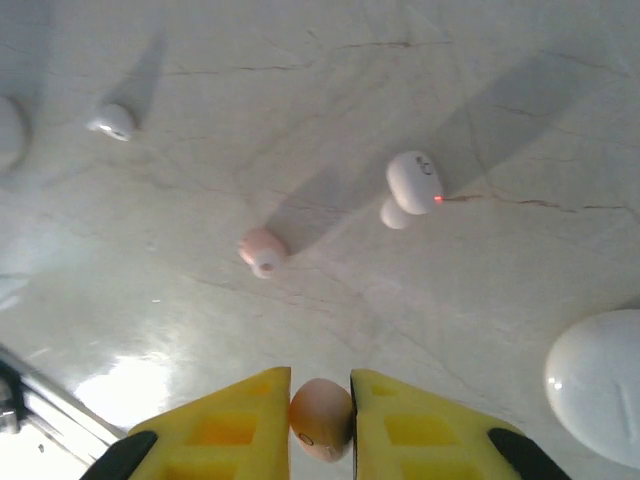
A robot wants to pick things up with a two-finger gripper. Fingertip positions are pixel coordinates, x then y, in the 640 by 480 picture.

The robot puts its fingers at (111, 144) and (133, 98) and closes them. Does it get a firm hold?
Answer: Yes

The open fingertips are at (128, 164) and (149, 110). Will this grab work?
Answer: No

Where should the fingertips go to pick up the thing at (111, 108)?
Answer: [[110, 148], [135, 93]]

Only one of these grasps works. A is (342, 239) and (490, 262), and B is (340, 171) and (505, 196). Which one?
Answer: B

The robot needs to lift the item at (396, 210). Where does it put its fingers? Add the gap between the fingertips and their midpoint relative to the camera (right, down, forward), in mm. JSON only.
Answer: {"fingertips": [[360, 179], [476, 198]], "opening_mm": 41, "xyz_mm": [35, -18, 136]}

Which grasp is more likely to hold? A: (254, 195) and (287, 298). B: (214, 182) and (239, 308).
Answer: A

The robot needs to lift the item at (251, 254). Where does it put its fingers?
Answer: [[262, 279], [276, 211]]

